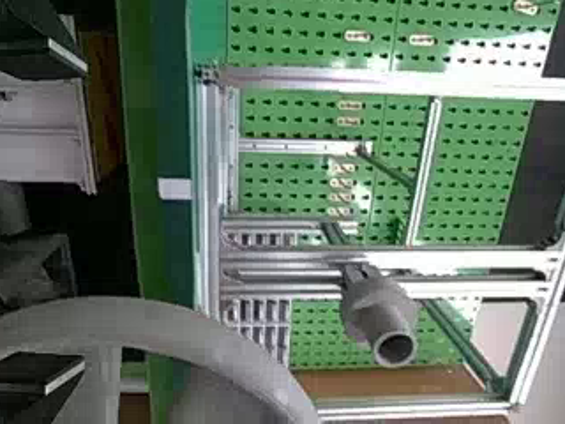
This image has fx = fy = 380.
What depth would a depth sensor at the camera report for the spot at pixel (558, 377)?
About 1.86 metres.
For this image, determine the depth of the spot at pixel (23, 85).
Depth: 0.76 metres.
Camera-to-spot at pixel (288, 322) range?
The depth is 1.25 metres.
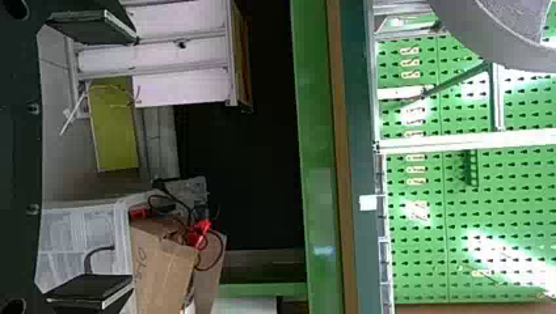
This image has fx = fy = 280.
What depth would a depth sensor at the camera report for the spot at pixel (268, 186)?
About 1.31 metres.
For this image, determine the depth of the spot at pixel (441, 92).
Depth: 1.18 metres.
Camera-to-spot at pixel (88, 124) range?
The depth is 0.96 metres.
